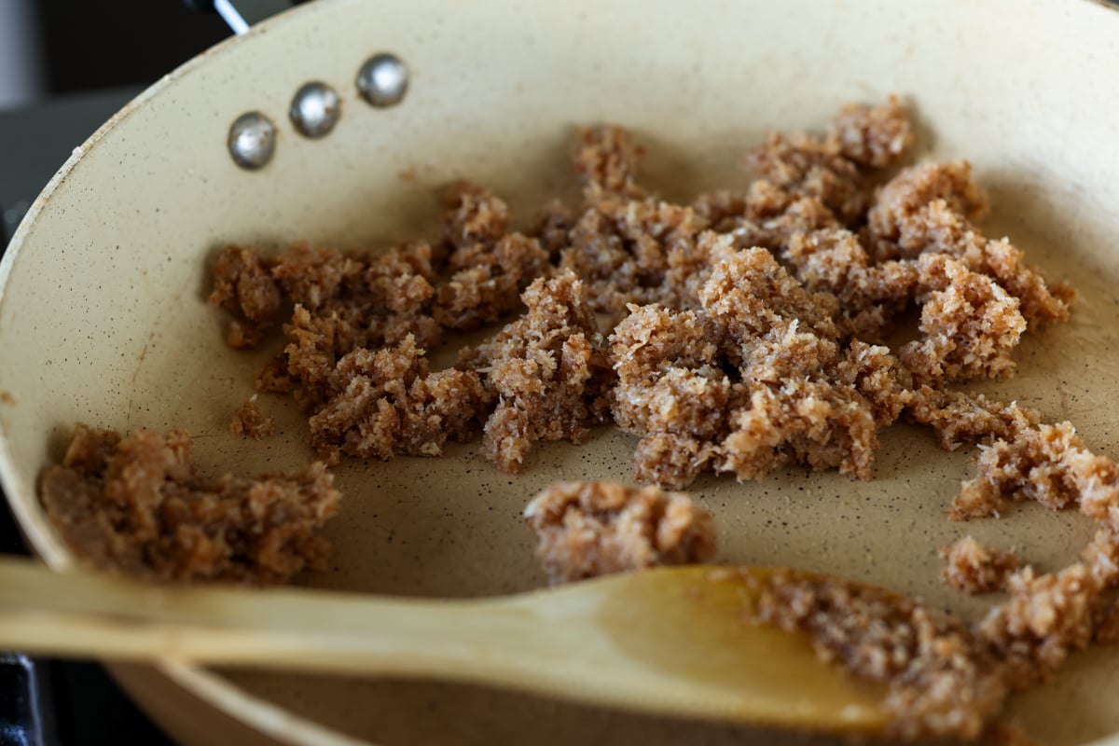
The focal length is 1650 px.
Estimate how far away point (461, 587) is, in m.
0.315
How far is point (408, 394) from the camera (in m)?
0.337
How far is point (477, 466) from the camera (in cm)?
33.8
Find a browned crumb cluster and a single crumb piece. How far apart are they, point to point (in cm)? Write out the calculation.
Browned crumb cluster: at (675, 312), depth ≈ 35.1 cm
Single crumb piece: at (184, 511), depth ≈ 29.8 cm
Offset across the image ≈ 10.0 cm
Depth offset = 35.1 − 29.8 = 5.3 cm
Distance = √(offset across the image² + depth offset²) = √(10.0² + 5.3²) = 11.3 cm
